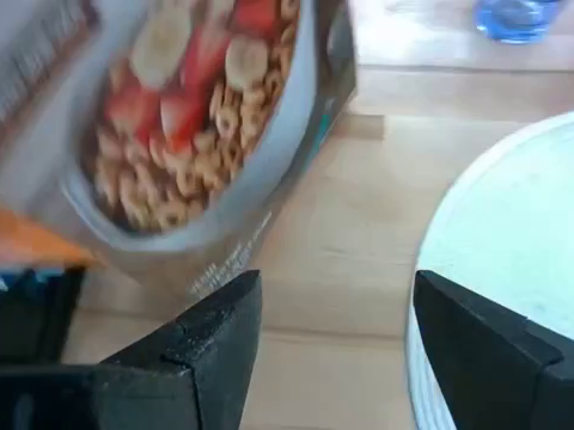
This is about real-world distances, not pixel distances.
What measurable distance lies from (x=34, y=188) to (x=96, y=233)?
0.099ft

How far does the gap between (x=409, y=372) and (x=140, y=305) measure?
7.04 inches

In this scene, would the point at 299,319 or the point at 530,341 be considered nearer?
the point at 530,341

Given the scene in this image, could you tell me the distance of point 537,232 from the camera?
0.255 metres

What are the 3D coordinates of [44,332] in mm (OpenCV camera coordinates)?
(-147, 72, 240)

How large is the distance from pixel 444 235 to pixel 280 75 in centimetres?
15.2

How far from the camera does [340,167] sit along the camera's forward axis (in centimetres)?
28.6

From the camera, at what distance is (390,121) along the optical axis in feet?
0.972

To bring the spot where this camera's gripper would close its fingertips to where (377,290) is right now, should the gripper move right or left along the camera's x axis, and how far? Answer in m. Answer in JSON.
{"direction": "right", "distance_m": 0.045}

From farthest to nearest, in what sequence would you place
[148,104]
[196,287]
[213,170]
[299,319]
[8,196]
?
[299,319] → [196,287] → [213,170] → [148,104] → [8,196]

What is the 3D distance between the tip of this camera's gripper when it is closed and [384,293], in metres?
0.154

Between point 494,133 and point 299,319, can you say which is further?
point 494,133

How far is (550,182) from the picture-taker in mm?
266

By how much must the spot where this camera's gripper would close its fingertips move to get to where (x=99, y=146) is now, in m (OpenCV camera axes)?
(-0.079, -0.044, 0.026)

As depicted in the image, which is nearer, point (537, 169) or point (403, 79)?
point (537, 169)

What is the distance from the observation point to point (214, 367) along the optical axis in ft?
0.225

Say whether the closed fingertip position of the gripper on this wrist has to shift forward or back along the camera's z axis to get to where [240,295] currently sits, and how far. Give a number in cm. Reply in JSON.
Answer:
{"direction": "back", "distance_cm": 2.1}

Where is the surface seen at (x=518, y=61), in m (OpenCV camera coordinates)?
(0.189, -0.125, 0.306)

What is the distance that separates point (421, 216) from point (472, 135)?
7.9cm

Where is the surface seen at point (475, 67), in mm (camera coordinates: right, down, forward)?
(153, -120, 307)

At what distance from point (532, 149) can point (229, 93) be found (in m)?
0.230

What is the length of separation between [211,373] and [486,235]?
0.241 m

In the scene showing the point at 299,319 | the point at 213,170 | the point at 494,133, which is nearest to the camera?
the point at 213,170

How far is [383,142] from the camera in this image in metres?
0.290

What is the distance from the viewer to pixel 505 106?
11.50 inches

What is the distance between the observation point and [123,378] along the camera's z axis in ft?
0.136

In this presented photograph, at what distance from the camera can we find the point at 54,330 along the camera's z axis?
247mm
